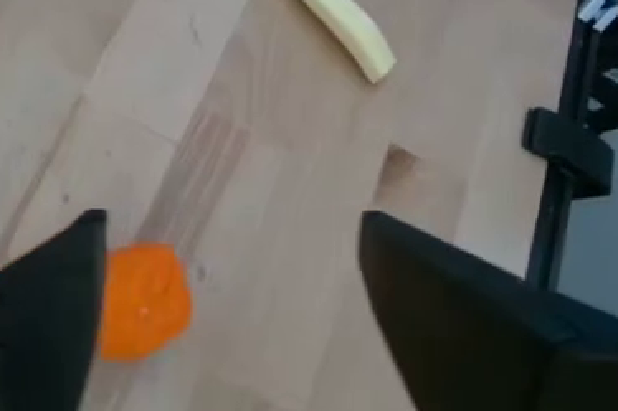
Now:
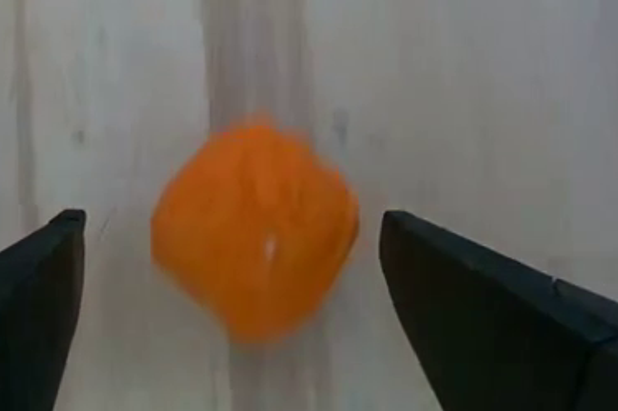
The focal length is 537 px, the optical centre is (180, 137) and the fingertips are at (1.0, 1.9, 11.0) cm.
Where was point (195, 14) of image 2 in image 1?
[160, 175]
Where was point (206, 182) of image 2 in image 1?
[129, 265]
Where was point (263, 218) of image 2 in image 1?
[150, 297]
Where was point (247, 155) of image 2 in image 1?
[155, 263]
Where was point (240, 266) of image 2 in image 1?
[123, 315]
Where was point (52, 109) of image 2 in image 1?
[59, 176]
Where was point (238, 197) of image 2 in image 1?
[141, 281]
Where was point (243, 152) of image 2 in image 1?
[154, 261]
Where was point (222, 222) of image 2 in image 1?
[130, 288]
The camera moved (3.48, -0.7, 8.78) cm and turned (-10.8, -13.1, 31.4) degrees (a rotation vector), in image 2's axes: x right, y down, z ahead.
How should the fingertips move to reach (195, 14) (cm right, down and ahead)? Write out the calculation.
Match in image 1: (160, 175)
Lens distortion: small
With the camera's turn undone = (160, 175) rotated by (10.8, 13.1, -31.4) degrees = (274, 49)
Shift in x = 274 − 195 = 79 px
Pixels from centre = 274 − 180 = 94 px
Depth = (focal length × move right − pixels from centre × move ahead) ÷ shift = (537 × 3.48 − 94 × 8.78) ÷ 79 = (1868.76 − 825.32) ÷ 79 = 1043.44 ÷ 79 = 13.2 cm
Right of the camera = (x − centre x) × depth ÷ focal length = (195 − 180) × 13.2 ÷ 537 = 0.4 cm
Down from the camera = (y − centre y) × depth ÷ focal length = (14 − 137) × 13.2 ÷ 537 = -3.0 cm
Offset = (right, down, depth) − fingertips = (0.4, -3.0, 13.2) − (1.0, 1.9, 11.0) = (-0.6, -4.9, 2.2) cm
Between the fingers? no
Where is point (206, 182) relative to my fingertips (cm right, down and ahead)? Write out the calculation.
Match in image 1: (129, 265)
Lens distortion: small
With the camera's turn undone = (129, 265) rotated by (10.8, 13.1, -31.4) degrees = (293, 142)
Shift in x = 293 − 206 = 87 px
Pixels from centre = 293 − 180 = 113 px
Depth = (focal length × move right − pixels from centre × move ahead) ÷ shift = (537 × 3.48 − 113 × 8.78) ÷ 87 = (1868.76 − 992.14) ÷ 87 = 876.62 ÷ 87 = 10.1 cm
Right of the camera = (x − centre x) × depth ÷ focal length = (206 − 180) × 10.1 ÷ 537 = 0.5 cm
Down from the camera = (y − centre y) × depth ÷ focal length = (182 − 137) × 10.1 ÷ 537 = 0.8 cm
Offset = (right, down, depth) − fingertips = (0.5, 0.8, 10.1) − (1.0, 1.9, 11.0) = (-0.5, -1.1, -0.9) cm
Between the fingers? maybe
